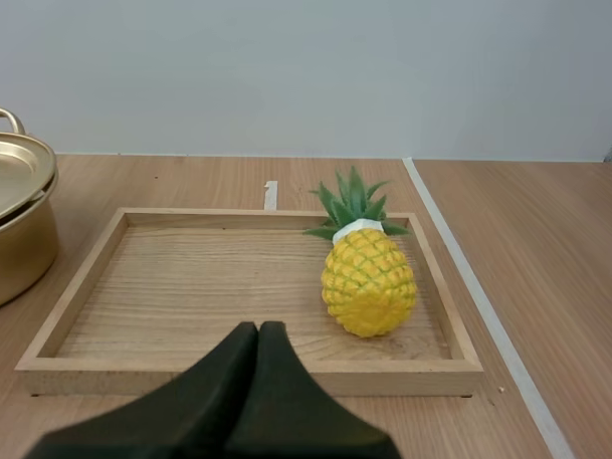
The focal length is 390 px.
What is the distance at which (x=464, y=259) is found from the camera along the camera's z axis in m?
0.337

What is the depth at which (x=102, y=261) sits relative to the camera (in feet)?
0.970

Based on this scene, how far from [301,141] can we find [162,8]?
19.8cm

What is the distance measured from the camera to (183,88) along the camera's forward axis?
42.9 centimetres

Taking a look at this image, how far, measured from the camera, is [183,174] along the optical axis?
1.445ft

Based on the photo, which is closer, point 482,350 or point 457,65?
point 482,350

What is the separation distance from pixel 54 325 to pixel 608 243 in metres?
0.456

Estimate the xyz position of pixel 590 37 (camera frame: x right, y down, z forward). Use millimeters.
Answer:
(299, -202, 408)

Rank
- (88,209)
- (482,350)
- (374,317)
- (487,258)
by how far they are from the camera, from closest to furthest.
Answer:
(374,317) → (482,350) → (487,258) → (88,209)

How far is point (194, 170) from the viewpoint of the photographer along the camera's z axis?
0.448 metres

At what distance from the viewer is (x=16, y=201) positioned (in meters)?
0.248

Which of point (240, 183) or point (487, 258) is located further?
point (240, 183)

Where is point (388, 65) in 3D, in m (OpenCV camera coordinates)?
(0.089, -0.177, 0.421)

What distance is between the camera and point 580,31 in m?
0.405

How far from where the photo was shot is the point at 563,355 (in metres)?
0.260

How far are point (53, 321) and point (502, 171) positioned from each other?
0.477 m

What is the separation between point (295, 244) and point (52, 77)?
33.1 cm

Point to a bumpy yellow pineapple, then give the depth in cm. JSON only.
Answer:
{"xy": [368, 281], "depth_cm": 22.1}
